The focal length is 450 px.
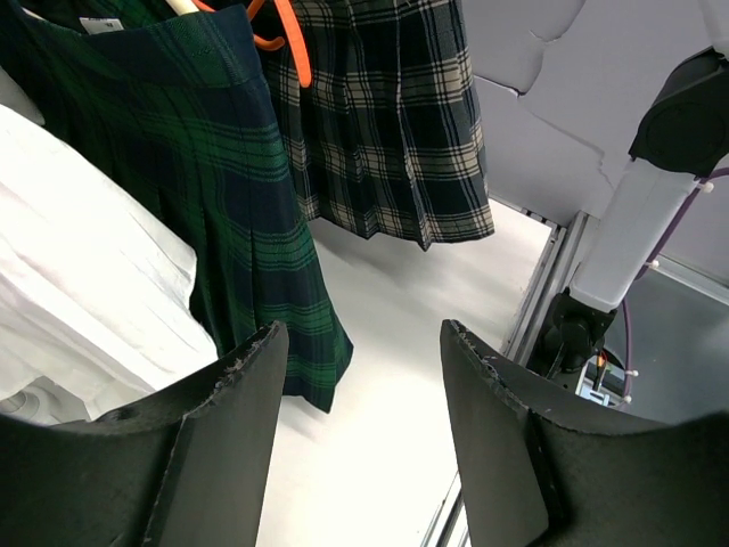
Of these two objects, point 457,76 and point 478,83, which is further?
point 478,83

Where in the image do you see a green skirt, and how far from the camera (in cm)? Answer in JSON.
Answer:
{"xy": [229, 194], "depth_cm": 32.4}

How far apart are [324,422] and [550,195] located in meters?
0.61

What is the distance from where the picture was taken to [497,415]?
0.279ft

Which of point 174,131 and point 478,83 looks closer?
point 174,131

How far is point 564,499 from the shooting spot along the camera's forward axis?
0.06m

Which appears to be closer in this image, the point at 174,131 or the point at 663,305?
the point at 174,131

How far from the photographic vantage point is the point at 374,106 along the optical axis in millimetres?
496

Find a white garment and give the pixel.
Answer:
[80,262]

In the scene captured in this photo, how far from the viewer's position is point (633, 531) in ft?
0.16

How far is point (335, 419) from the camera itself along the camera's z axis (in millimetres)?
555

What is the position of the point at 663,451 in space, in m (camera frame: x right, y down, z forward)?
(0.029, 0.017, 0.042)

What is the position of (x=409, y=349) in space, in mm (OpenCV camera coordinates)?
(65, 103, 628)

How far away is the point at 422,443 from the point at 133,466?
541 millimetres

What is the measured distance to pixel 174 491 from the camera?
0.06 metres

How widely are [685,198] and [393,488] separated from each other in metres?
0.42

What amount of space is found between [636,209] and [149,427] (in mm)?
482

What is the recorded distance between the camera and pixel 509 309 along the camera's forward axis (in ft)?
2.28

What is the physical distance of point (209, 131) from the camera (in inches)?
11.71
